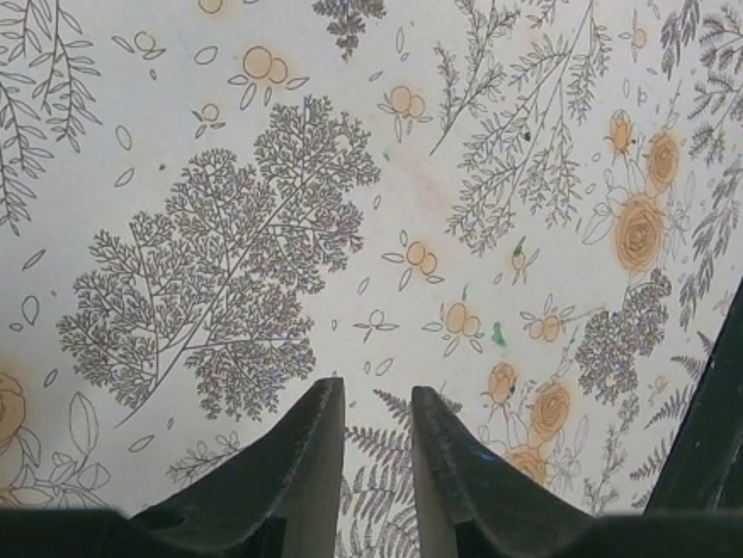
Prompt: How far is the fabric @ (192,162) from the end effector fingertips?
Options: 17.5 cm | 11.6 cm
Response: 11.6 cm

